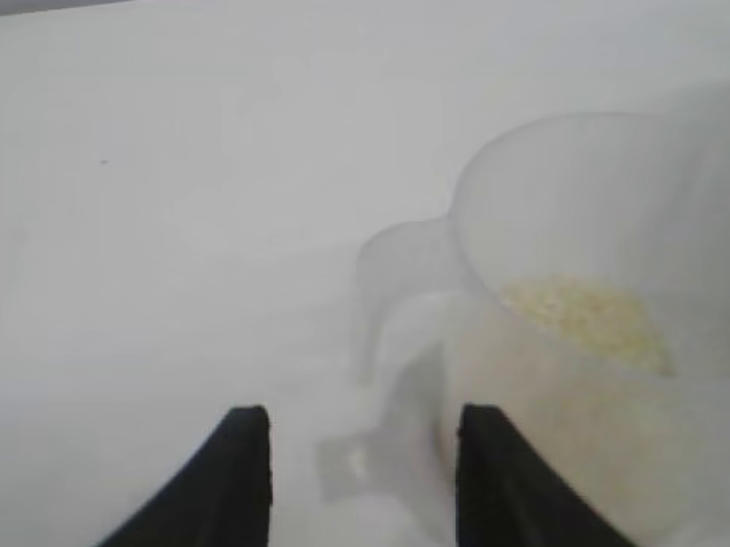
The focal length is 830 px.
(1) Tell me which of the spot at (462, 448) and the spot at (555, 530) sits nearer to the lens.
A) the spot at (462, 448)
B) the spot at (555, 530)
Solution: B
(2) Tell me which of the spot at (554, 490) and the spot at (437, 438) sits nearer to the lens.
A) the spot at (437, 438)
B) the spot at (554, 490)
Solution: B
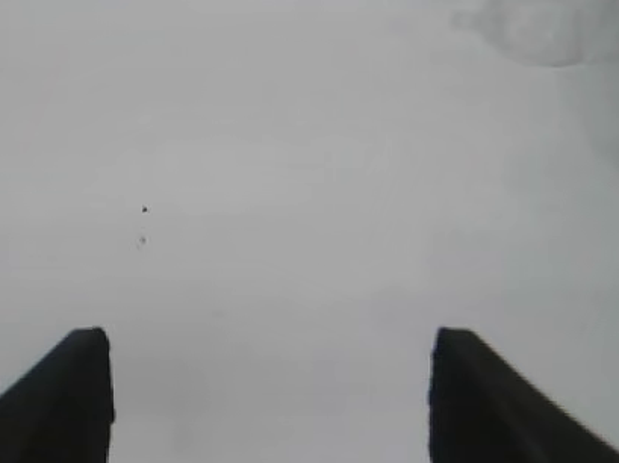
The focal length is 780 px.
(3) Tell me which of the spot at (509, 147) and the spot at (597, 375) sits nearer to the lens.
A) the spot at (509, 147)
B) the spot at (597, 375)
Solution: B
(4) Tell me which of the spot at (273, 112) and the spot at (9, 310) sits nearer to the lens.
A) the spot at (9, 310)
B) the spot at (273, 112)
Solution: A
